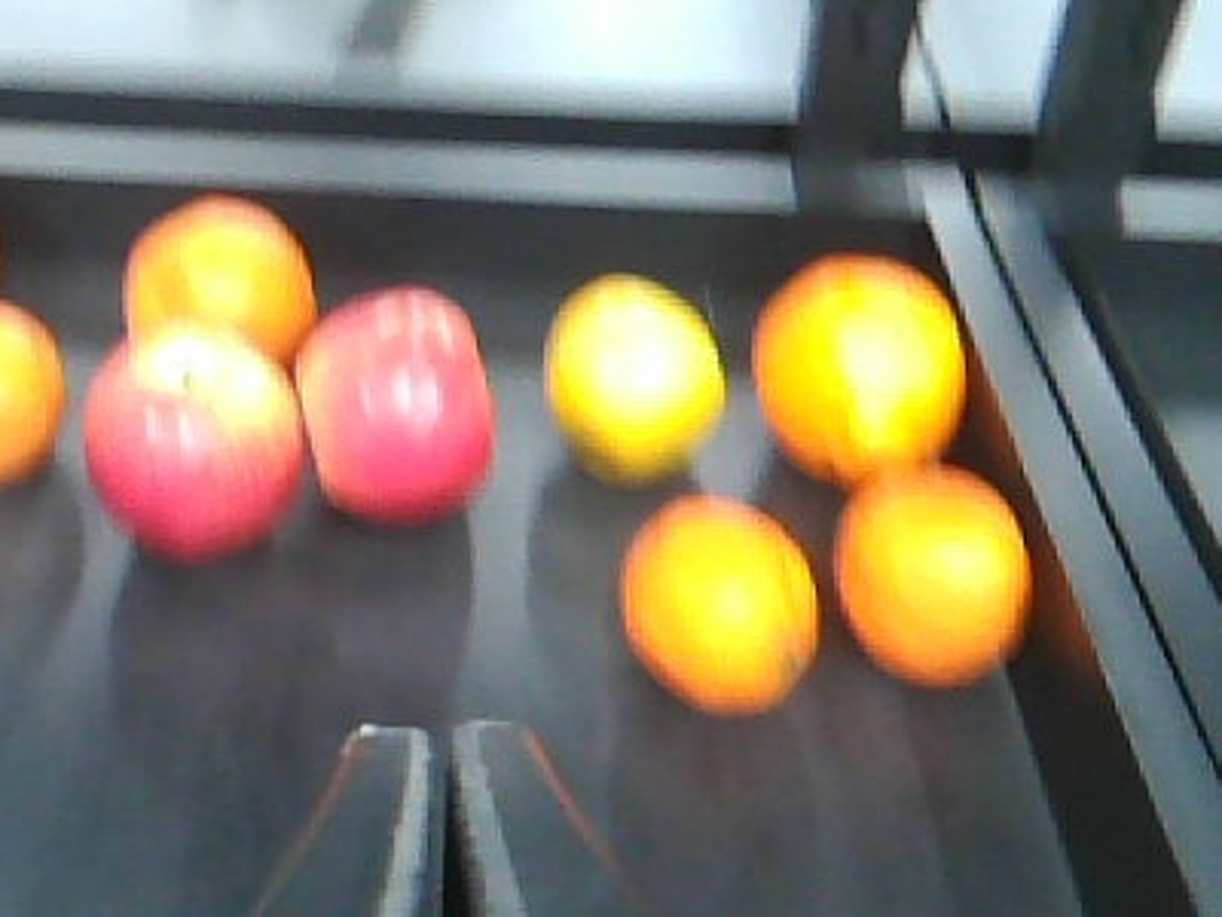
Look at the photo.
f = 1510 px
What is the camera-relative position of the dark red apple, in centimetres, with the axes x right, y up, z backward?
(-1.7, 2.3, -62.6)

